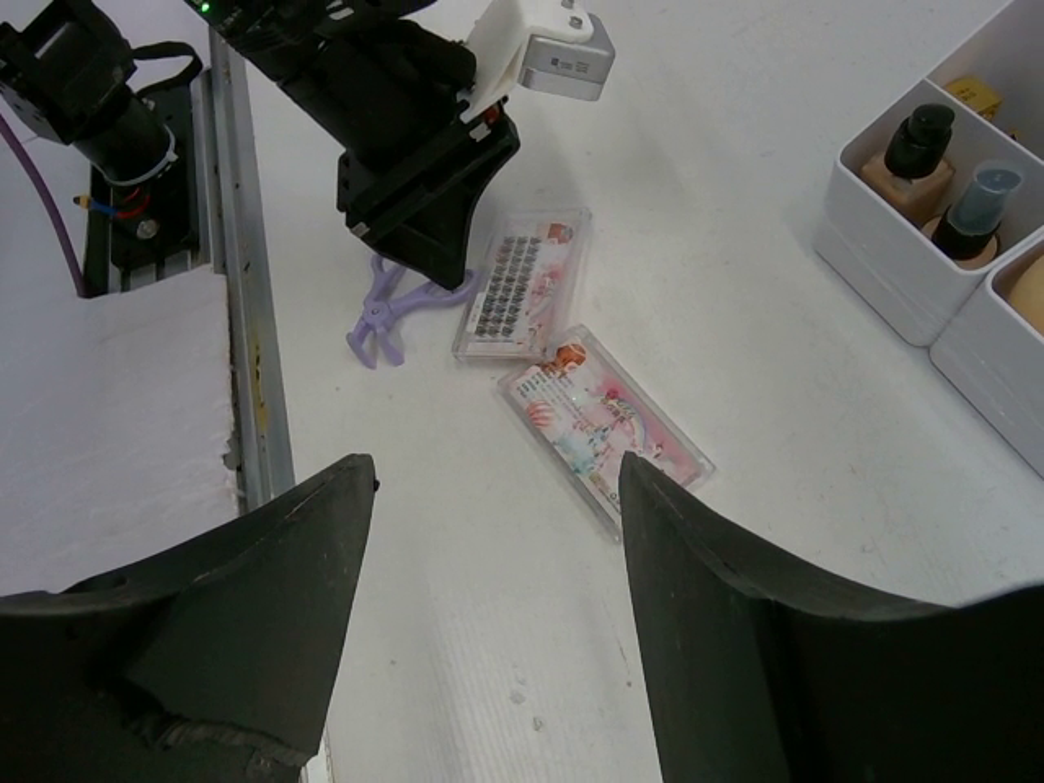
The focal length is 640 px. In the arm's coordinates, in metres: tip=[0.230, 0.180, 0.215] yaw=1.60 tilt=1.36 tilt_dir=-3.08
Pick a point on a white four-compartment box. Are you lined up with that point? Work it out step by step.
White four-compartment box: at (987, 351)
Spot straight below the gripper: (577, 607)
Offset right in the picture ~ 0.198 m
Offset up in the picture ~ 0.101 m
Picture right, in the arm's axes = (cos(yaw), sin(yaw)) = (cos(1.60), sin(1.60)) = (-0.029, 1.000)
Picture up, in the arm's axes = (-sin(yaw), cos(yaw)) = (-1.000, -0.029)
Move = offset right * picture right + offset up * picture up = 0.198 * (-0.029, 1.000) + 0.101 * (-1.000, -0.029) = (-0.107, 0.195) m
New position = tip + move = (0.230, 0.180) + (-0.107, 0.195) = (0.123, 0.375) m
Distance to move = sqrt((-0.107)**2 + 0.195**2) = 0.222 m
Lined up (within 0.02 m)? 0.222 >= 0.02, so no
